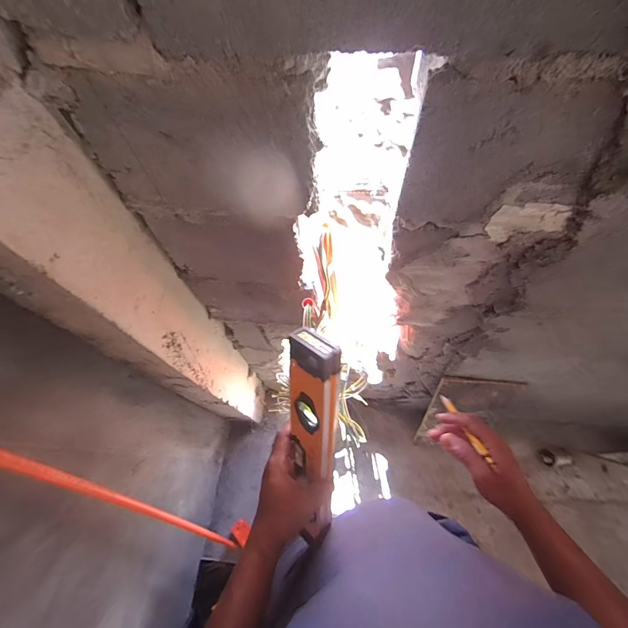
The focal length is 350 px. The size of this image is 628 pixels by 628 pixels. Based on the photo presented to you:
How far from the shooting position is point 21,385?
0.529 m

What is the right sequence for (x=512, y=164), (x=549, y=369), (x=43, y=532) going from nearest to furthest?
(x=512, y=164) < (x=43, y=532) < (x=549, y=369)

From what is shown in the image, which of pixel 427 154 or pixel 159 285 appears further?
pixel 159 285

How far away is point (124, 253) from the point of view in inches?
20.83

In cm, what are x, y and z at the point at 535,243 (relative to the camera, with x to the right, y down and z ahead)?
(30.1, -9.6, 47.3)

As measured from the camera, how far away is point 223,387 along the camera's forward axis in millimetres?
1034

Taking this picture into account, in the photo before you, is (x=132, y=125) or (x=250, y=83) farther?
(x=132, y=125)

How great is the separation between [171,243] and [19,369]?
0.296 m

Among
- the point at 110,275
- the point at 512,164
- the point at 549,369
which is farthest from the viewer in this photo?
the point at 549,369

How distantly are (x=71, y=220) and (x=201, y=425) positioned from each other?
0.994 metres

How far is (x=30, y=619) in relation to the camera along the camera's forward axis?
61.6cm

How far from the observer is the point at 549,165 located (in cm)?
37.2

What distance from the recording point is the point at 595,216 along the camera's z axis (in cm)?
40.1

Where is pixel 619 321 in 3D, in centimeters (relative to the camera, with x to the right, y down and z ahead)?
(54.8, 1.3, 62.3)

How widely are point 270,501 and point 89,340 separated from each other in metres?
0.450

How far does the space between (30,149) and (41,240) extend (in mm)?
94

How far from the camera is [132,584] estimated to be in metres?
0.910

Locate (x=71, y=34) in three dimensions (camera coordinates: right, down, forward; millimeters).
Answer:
(-218, -252, 313)

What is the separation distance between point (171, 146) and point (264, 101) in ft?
0.440

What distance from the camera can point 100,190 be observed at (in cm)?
47.1

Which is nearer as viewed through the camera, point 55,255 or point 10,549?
point 55,255

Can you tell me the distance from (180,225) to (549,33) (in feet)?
1.601

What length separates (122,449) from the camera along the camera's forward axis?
2.644 feet
